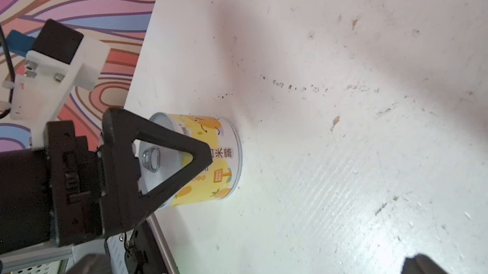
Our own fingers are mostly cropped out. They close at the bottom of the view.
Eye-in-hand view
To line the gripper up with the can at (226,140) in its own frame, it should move 32 mm to the left and 60 mm down.
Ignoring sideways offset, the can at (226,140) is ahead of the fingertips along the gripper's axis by 162 mm.
